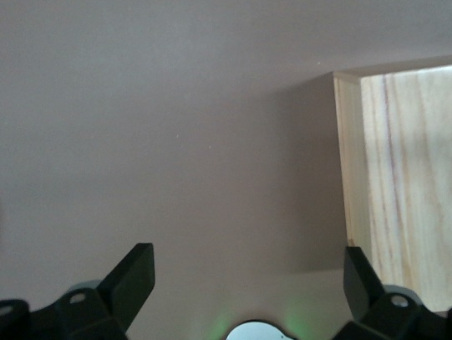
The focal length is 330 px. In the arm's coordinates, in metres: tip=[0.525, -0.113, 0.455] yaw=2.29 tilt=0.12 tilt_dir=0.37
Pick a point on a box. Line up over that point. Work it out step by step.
Box: pixel (443, 180)
Going straight down, the gripper lands at: (274, 125)
Error right in the image: about 0.220 m
Error up in the image: about -0.042 m
Image right, in the arm's axes = (cos(yaw), sin(yaw)) = (cos(2.29), sin(2.29)) = (-0.659, 0.752)
Image up, in the arm's axes = (-sin(yaw), cos(yaw)) = (-0.752, -0.659)
Move = error right * image right + error up * image up = 0.220 * (-0.659, 0.752) + (-0.042) * (-0.752, -0.659) = (-0.113, 0.193) m
Target = tip + move = (0.525, -0.113) + (-0.113, 0.193) = (0.412, 0.080) m
Length of the move = sqrt((-0.113)^2 + 0.193^2) = 0.224 m
Lined up already (within 0.02 m)? 0.224 >= 0.02, so no
